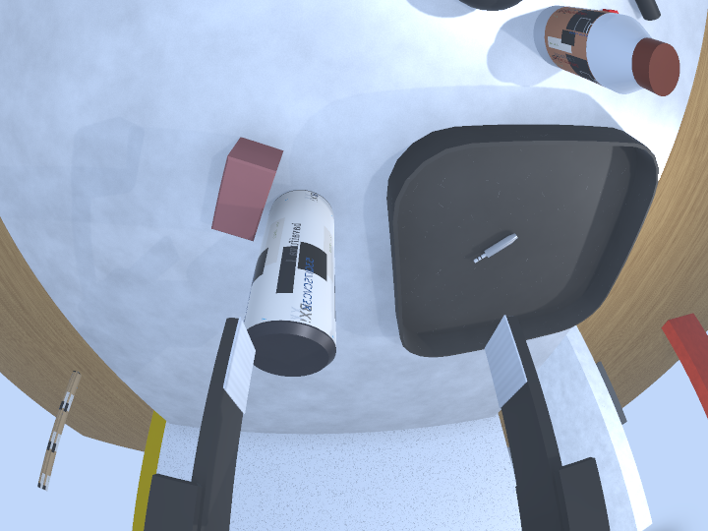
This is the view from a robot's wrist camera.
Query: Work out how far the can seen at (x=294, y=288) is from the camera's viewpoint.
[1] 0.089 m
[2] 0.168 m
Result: [2]
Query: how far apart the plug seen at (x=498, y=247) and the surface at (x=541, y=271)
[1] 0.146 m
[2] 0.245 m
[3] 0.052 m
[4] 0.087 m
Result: [4]
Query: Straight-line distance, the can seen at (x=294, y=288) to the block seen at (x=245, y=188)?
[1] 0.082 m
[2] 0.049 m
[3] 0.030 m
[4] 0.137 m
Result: [1]
